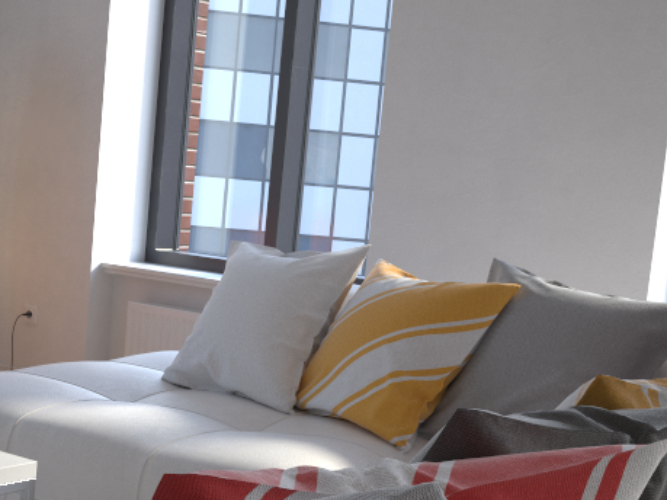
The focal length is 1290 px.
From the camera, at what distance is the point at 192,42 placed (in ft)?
18.3

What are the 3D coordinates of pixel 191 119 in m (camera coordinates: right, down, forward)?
(-0.62, -0.56, 5.59)

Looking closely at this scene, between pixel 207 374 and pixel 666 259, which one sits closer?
pixel 207 374

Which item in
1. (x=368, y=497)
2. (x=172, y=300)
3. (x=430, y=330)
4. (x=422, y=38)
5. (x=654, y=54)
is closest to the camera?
(x=368, y=497)

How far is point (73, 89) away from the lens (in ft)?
17.5

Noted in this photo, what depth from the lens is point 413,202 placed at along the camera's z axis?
449cm

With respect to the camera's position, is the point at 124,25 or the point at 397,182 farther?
the point at 124,25

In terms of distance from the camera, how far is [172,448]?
2.80 meters

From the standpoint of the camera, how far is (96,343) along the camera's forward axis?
5.35m

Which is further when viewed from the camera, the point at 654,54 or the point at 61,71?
the point at 61,71

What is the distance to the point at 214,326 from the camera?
3458 mm

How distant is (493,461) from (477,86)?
3.36 meters

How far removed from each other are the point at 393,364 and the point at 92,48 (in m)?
2.69

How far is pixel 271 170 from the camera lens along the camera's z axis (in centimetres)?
522

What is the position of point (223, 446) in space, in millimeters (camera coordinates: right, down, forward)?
(-241, 430, 2791)

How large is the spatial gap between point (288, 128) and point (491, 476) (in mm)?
4176

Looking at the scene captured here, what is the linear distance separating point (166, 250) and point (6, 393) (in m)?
2.43

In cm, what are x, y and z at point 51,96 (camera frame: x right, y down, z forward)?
(-118, -65, 539)

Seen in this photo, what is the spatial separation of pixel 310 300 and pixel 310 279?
0.06 m

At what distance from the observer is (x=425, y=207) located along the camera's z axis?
4.47 m

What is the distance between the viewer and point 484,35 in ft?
14.3

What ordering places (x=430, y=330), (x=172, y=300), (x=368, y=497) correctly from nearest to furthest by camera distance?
(x=368, y=497)
(x=430, y=330)
(x=172, y=300)

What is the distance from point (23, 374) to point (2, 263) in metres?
2.21
